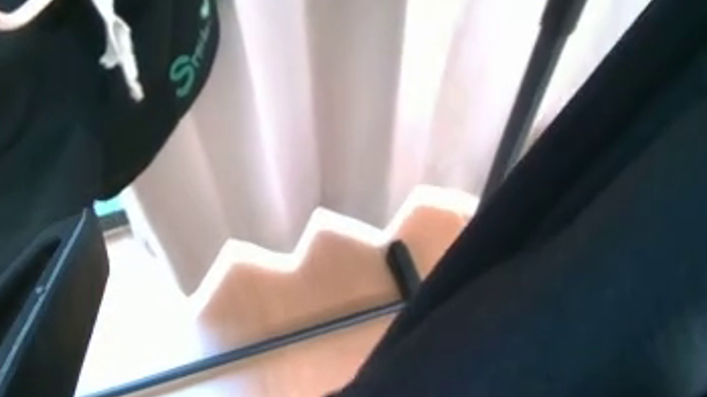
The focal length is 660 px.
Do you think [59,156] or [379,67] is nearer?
[59,156]

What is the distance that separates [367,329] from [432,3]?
580mm

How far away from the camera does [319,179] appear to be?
1.15 meters

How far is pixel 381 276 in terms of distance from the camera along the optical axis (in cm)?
122.8

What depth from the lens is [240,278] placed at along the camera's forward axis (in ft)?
4.00

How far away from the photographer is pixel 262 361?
1.13m

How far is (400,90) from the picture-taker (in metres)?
0.92

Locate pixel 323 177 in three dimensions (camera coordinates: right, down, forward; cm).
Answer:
(-5.7, -3.5, 114.7)

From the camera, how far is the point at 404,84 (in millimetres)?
919

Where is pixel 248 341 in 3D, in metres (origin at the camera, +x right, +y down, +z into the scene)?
(-0.190, 0.255, 1.150)

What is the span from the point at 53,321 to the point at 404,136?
3.068ft

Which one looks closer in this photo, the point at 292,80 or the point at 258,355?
the point at 292,80

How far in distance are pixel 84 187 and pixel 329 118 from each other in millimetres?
597

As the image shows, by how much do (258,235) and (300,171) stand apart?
172 millimetres

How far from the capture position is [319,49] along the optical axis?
2.910 ft

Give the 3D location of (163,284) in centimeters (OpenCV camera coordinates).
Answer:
(-36.0, 16.2, 121.0)

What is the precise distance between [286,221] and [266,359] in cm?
24.4

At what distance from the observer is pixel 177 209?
1004 millimetres

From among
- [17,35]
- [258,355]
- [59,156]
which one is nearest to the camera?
[17,35]

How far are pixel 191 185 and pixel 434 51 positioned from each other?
0.40 metres

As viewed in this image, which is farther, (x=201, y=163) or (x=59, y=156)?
(x=201, y=163)

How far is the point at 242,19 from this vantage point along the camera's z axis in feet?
2.51

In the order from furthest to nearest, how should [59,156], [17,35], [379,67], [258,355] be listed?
1. [258,355]
2. [379,67]
3. [59,156]
4. [17,35]
